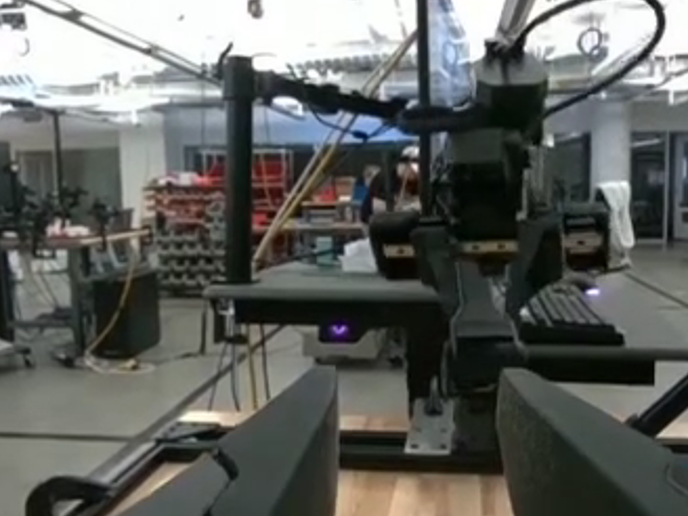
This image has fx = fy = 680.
- Camera distance of point (326, 24)?
- ~13.7 ft
- Looking at this photo, what's the depth of point (676, 196)?
- ~13.9 ft
- Of point (577, 227) and point (609, 458), is the latter farther from the camera? Yes or no?
- no
- In terms of distance from the camera, does point (655, 116) exceed point (372, 449)? Yes or no?
- yes
- Depth of point (141, 145) from the viewer?
- ~15.3 ft
- Determine the distance from point (676, 196) to point (326, 24).
- ~8.0 ft
